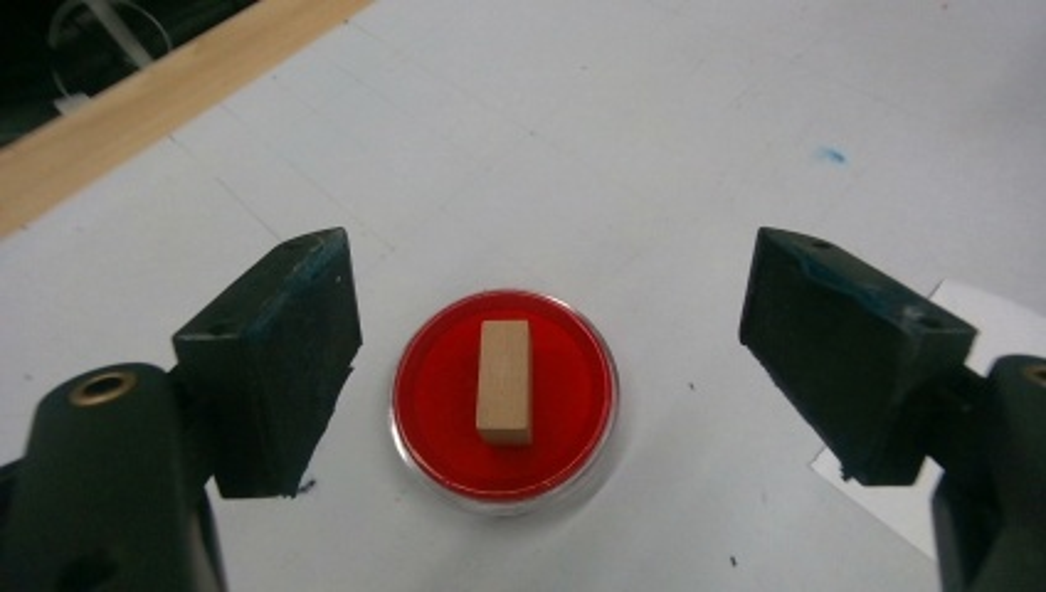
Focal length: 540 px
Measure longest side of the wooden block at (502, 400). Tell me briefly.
3.8 cm or so.
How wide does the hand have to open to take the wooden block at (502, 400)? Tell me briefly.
1.5 cm, roughly.
